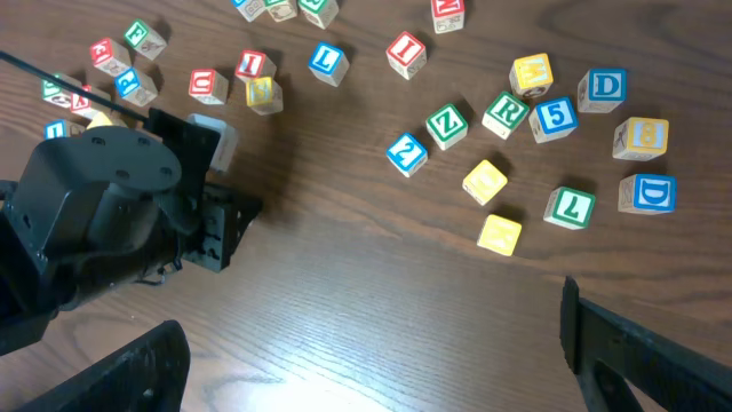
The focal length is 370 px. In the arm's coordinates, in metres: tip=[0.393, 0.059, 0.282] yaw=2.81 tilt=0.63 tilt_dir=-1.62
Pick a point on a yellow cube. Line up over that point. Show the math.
Yellow cube: at (501, 230)
Spot straight below the gripper: (420, 287)
Gap right in the image ≈ 0.076 m
Gap up in the image ≈ 0.053 m
Image right, in the arm's axes = (cos(yaw), sin(yaw)) = (cos(2.81), sin(2.81)) = (-0.946, 0.326)
Image up, in the arm's axes = (-sin(yaw), cos(yaw)) = (-0.326, -0.946)
Move = gap right · image right + gap up · image up = 0.076 · (-0.946, 0.326) + 0.053 · (-0.326, -0.946) = (-0.089, -0.025) m
Target = tip + move = (0.393, 0.059) + (-0.089, -0.025) = (0.304, 0.034) m
Length of the move = √((-0.089)² + (-0.025)²) = 0.092 m
Lined up before the move (within 0.02 m)? 0.092 ≥ 0.02, so no
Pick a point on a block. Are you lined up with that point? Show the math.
Block: at (642, 133)
Spot straight below the gripper: (420, 287)
Gap right in the image ≈ 0.197 m
Gap up in the image ≈ 0.135 m
Image right, in the arm's axes = (cos(yaw), sin(yaw)) = (cos(2.81), sin(2.81)) = (-0.946, 0.326)
Image up, in the arm's axes = (-sin(yaw), cos(yaw)) = (-0.326, -0.946)
Move = gap right · image right + gap up · image up = 0.197 · (-0.946, 0.326) + 0.135 · (-0.326, -0.946) = (-0.230, -0.063) m
Target = tip + move = (0.393, 0.059) + (-0.230, -0.063) = (0.163, -0.004) m
Length of the move = √((-0.230)² + (-0.063)²) = 0.238 m
Lined up (within 0.02 m)? 0.238 ≥ 0.02, so no
